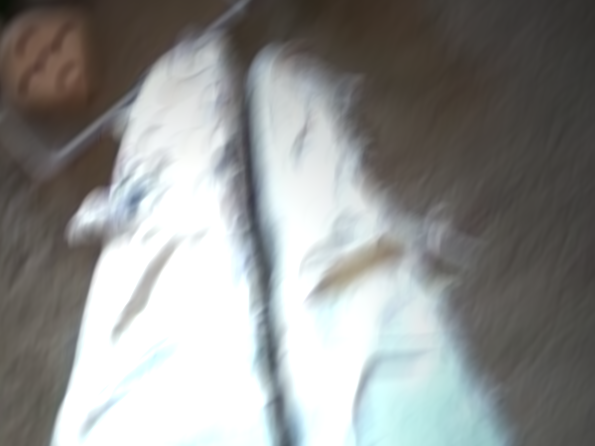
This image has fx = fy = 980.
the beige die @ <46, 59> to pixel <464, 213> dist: 28cm
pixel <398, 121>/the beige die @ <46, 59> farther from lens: pixel <398, 121>
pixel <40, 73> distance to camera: 55cm
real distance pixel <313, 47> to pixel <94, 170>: 16cm
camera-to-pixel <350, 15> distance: 63cm
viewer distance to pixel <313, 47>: 62cm
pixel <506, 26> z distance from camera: 65cm
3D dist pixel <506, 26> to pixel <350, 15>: 10cm
